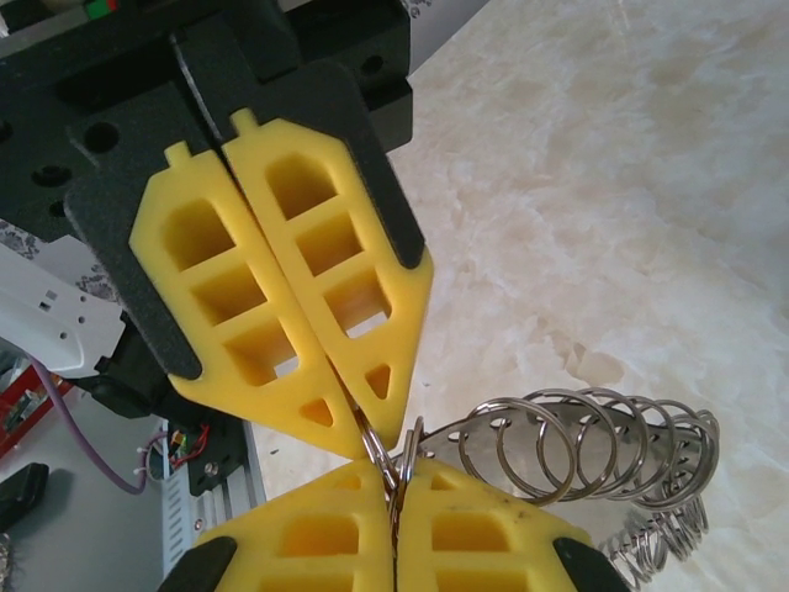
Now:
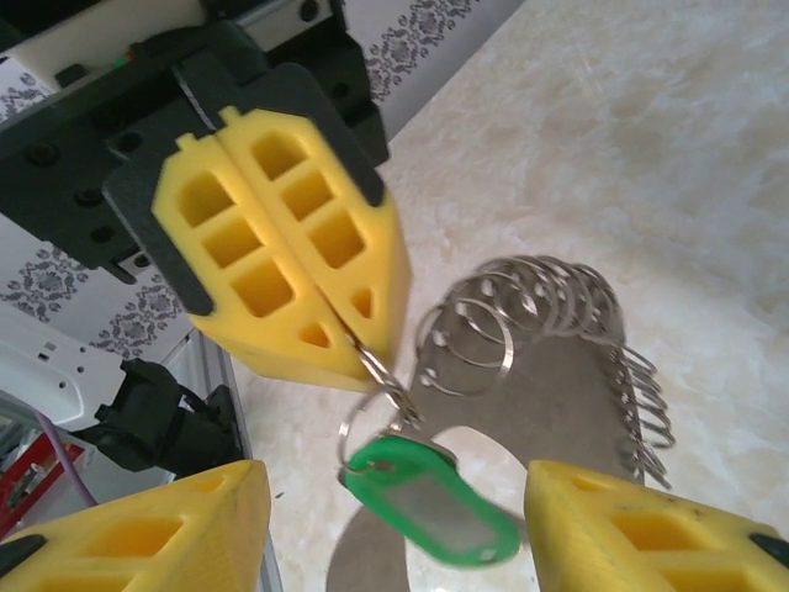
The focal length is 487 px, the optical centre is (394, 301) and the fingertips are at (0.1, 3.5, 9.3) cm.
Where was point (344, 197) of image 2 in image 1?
[374, 253]
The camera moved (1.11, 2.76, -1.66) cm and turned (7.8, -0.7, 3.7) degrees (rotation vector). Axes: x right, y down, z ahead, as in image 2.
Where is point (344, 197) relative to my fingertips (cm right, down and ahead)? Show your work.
In image 1: (374, 253)
Lens distortion: small
Without the rotation = (374, 253) rotated by (-7.8, 0.7, -3.7) degrees = (379, 321)
Parallax in y = 321 - 197 = 124 px
Pixels from centre = 321 - 301 = 20 px
Depth = (focal length * move down - pixels from centre * move ahead) / parallax = (487 * 2.76 - 20 * (-1.66)) / 124 = (1344.12 - (-33.2)) / 124 = 1377.32 / 124 = 11.1 cm
Right of the camera = (x - centre x) * depth / focal length = (344 - 394) * 11.1 / 487 = -1.1 cm
Down from the camera = (y - centre y) * depth / focal length = (197 - 301) * 11.1 / 487 = -2.4 cm
Offset = (right, down, depth) - fingertips = (-1.1, -2.4, 11.1) - (0.1, 3.5, 9.3) = (-1.2, -5.9, 1.8) cm
If I closed now, would that point be between the fingertips? no
